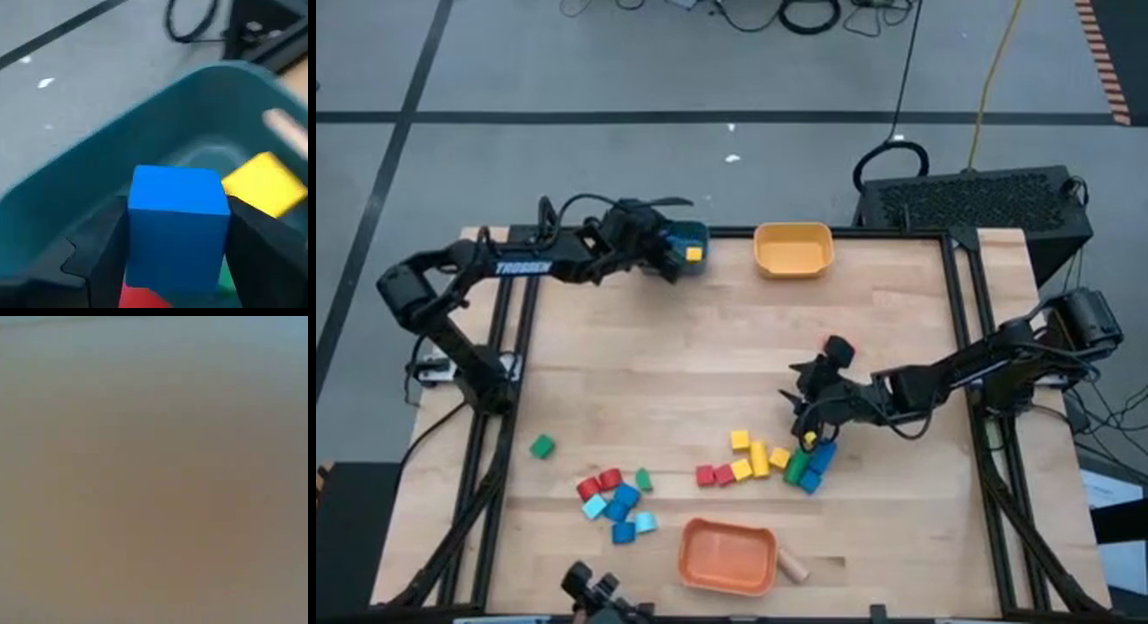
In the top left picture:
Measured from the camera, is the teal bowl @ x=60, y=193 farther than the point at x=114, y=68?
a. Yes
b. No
b.
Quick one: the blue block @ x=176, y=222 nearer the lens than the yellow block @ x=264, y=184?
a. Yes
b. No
a.
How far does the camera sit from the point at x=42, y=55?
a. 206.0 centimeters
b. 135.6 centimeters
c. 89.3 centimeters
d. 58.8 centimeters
b.
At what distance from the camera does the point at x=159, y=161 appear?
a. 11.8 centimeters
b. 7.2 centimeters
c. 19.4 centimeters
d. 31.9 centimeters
c.
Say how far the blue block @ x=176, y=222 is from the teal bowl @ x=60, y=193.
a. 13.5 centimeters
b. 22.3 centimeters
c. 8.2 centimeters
c.
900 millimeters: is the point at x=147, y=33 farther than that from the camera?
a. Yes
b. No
a.
